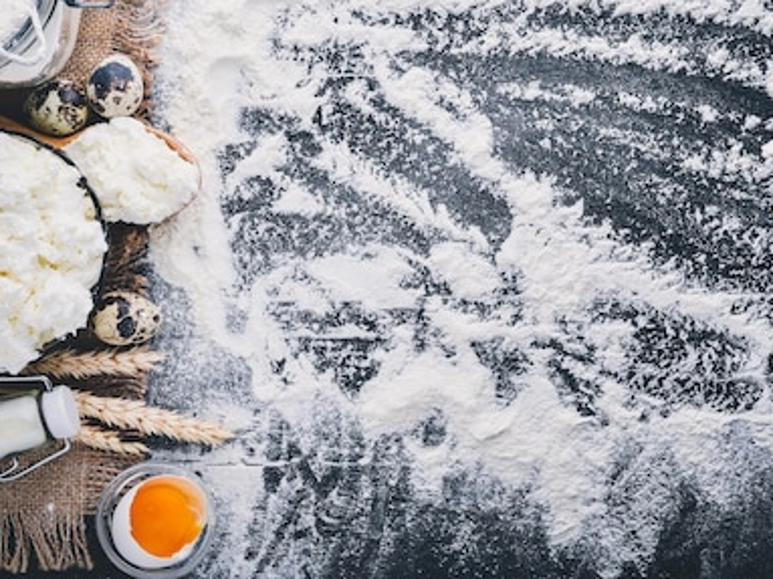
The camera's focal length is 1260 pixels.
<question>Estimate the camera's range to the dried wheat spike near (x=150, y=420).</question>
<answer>approximately 26.2 in</answer>
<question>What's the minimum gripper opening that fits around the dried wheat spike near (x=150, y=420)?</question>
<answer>approximately 0.6 in</answer>
